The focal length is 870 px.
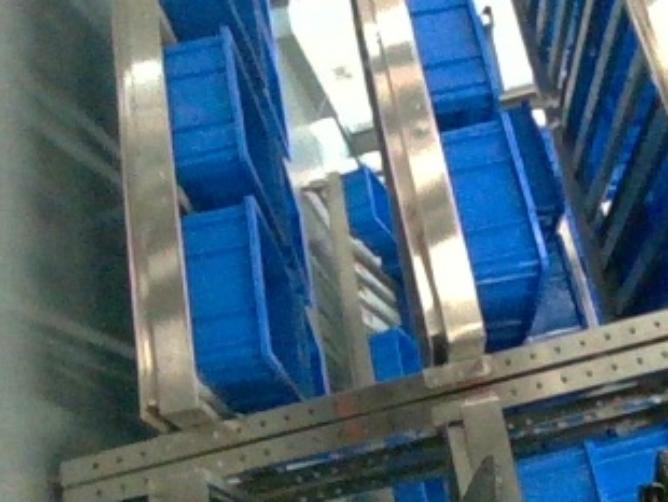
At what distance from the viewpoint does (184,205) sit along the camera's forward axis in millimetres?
1937

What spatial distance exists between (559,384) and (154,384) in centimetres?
75.8

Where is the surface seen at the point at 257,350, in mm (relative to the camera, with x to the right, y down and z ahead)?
(-142, 192, 1709)

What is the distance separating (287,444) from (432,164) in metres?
0.62

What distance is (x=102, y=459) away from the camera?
1.80m

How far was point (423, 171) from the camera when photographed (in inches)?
67.80

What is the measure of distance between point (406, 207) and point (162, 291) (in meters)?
0.50

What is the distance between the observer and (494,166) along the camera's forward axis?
171.3cm

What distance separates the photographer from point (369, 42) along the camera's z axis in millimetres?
1843

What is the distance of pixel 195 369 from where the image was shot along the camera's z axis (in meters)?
1.71

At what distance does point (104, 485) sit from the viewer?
5.892ft

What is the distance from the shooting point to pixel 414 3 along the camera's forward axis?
192.7 centimetres

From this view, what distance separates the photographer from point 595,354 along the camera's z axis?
161.3 cm

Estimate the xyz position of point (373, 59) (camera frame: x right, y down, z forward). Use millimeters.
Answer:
(85, -398, 1825)

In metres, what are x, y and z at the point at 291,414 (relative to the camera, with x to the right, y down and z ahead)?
(-0.079, 0.324, 1.740)

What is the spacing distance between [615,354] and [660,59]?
0.60 m
